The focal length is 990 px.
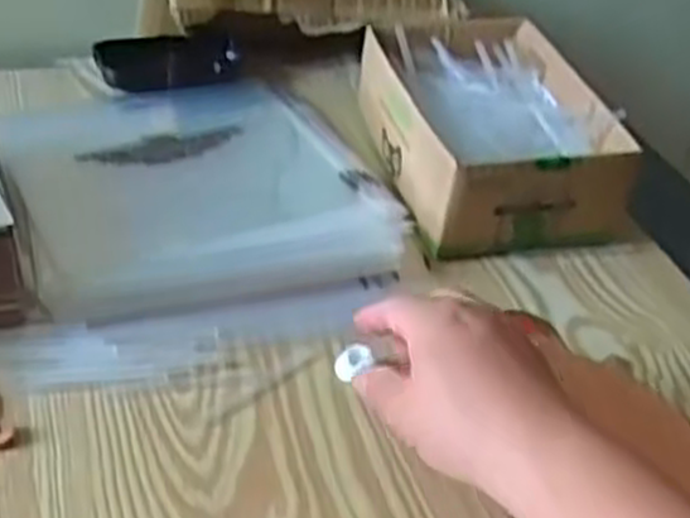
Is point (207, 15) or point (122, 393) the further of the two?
point (207, 15)

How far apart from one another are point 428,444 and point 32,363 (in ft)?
0.727

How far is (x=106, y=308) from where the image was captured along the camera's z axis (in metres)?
0.554

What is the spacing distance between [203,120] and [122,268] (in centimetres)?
17.1

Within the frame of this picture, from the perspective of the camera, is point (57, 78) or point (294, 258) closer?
point (294, 258)

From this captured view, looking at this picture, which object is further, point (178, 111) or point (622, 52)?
point (622, 52)

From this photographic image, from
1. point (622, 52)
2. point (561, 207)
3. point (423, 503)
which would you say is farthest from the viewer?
point (622, 52)

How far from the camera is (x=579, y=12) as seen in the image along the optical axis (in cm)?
110.0

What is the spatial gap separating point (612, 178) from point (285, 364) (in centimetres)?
23.5

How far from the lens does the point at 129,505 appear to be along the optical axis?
0.451 metres

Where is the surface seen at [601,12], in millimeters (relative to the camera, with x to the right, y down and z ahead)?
(277, -268, 1091)

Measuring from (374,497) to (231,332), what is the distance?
130mm

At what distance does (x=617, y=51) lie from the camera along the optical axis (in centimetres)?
110.3

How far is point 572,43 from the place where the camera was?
1.121 meters

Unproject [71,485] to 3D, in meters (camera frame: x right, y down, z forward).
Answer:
(-0.127, 0.105, 0.456)

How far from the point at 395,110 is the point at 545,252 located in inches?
5.24

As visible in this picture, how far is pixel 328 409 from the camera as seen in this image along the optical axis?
512mm

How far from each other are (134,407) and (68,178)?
0.205m

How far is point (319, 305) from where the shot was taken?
0.580m

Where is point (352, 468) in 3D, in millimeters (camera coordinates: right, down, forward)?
(4, 101, 484)

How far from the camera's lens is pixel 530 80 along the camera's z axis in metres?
0.723

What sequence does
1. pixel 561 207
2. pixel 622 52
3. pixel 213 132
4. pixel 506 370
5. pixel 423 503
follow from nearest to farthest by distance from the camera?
1. pixel 506 370
2. pixel 423 503
3. pixel 561 207
4. pixel 213 132
5. pixel 622 52

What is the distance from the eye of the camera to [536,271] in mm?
626
